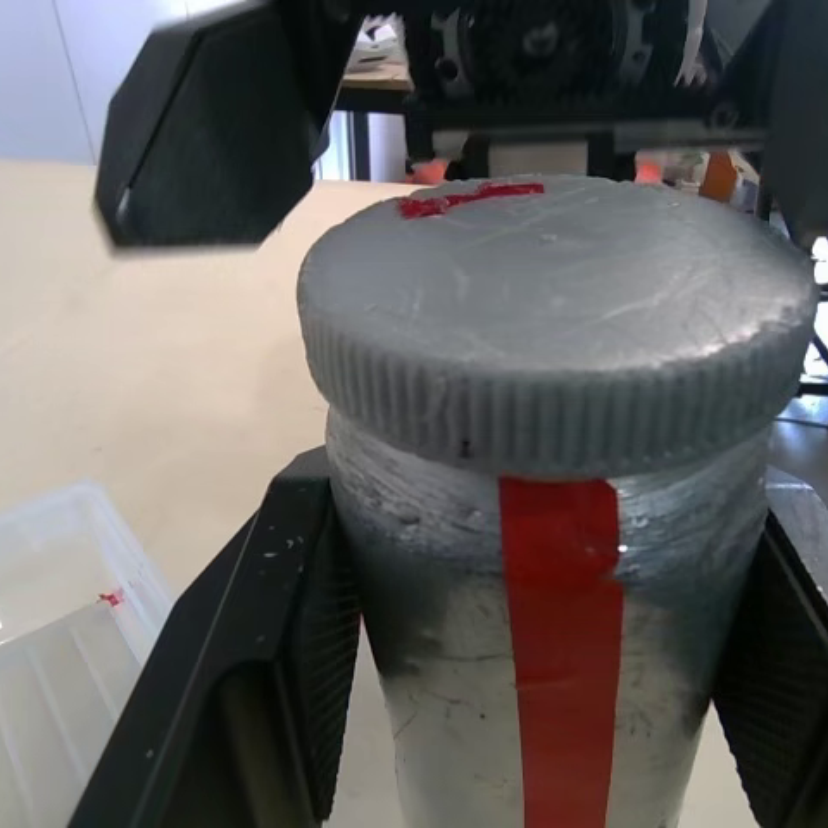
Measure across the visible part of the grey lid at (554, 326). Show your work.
True span ≈ 4.5 cm
Opposite edges: (302, 326), (811, 326)
Span in the image = 811 − 302 = 509 px
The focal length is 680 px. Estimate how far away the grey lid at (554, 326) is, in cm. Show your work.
Depth = focal length × true span ÷ span in the image = 680 × 4.5 ÷ 509 = 6.0 cm
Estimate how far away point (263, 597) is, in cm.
6.3
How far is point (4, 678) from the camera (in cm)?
21.2
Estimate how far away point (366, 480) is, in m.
0.064
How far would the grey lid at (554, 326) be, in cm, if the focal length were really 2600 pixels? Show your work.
Depth = focal length × true span ÷ span in the image = 2600 × 4.5 ÷ 509 = 23.0 cm
